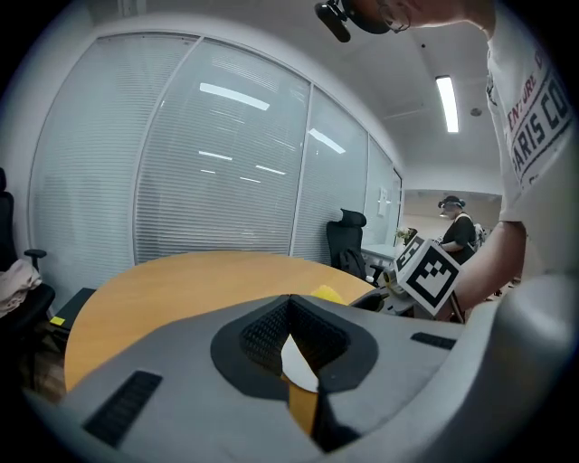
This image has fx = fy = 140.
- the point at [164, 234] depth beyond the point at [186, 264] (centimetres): 10.7
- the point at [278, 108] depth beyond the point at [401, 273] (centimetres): 71.9
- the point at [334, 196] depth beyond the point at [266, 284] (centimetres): 82.5
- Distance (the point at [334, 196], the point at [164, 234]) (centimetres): 139.6
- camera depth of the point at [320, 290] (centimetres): 19.9
